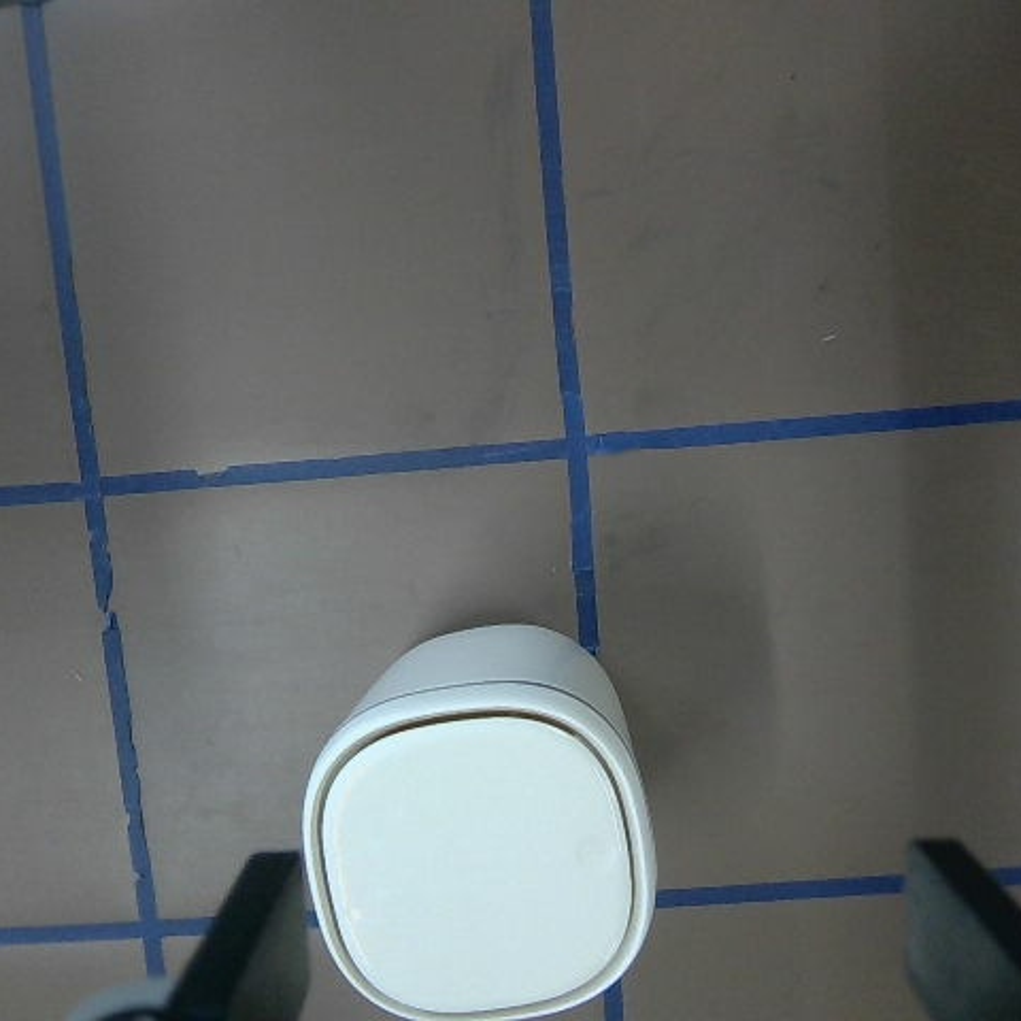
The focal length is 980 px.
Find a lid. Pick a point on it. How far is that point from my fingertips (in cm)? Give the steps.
Where the fingertips would meet: pixel (600, 874), depth ~ 16.0 cm
Lid: pixel (475, 845), depth ~ 36.3 cm
Ahead = object depth - fingertip depth = 36.3 - 16.0 = 20.3 cm
Right of the fingertips ~ -3.2 cm
Down from the fingertips ~ 6.6 cm
Straight-line distance = sqrt(ahead**2 + right**2 + down**2) = sqrt(20.3**2 + (-3.2)**2 + 6.6**2) = 21.6 cm
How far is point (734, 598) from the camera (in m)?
0.487
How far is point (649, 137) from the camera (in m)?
0.458
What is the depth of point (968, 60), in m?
0.448
